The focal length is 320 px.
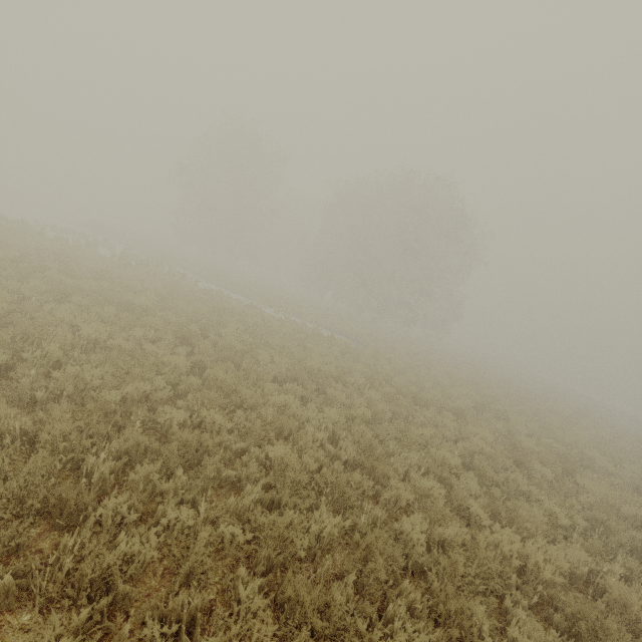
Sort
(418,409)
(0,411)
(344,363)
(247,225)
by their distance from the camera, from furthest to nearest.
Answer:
(247,225) > (344,363) > (418,409) > (0,411)

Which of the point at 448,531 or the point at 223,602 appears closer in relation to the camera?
the point at 223,602

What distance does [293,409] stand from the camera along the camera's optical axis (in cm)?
721

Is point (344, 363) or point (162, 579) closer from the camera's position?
point (162, 579)

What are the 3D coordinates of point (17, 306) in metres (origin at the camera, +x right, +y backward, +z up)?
(-7.75, -8.20, 0.37)

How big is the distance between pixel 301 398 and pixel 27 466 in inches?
245

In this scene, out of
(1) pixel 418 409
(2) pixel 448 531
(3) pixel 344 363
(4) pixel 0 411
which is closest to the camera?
(4) pixel 0 411

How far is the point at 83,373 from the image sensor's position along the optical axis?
5.39 m

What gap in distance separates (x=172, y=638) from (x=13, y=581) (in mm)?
1356

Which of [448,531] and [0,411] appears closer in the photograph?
[0,411]

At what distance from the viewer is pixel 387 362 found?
17.9m

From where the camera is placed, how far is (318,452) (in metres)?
5.69

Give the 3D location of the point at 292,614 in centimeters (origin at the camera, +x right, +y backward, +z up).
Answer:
(-26, -292, -267)

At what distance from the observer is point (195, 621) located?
115 inches

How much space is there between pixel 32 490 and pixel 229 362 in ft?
18.4

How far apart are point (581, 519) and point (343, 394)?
5991 mm

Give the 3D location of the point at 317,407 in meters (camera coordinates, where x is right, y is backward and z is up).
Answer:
(-0.09, -8.48, -2.29)

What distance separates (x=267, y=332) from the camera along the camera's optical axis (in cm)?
1288

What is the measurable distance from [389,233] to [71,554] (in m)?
33.1

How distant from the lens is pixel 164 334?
8.98 metres

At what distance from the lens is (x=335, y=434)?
7297mm
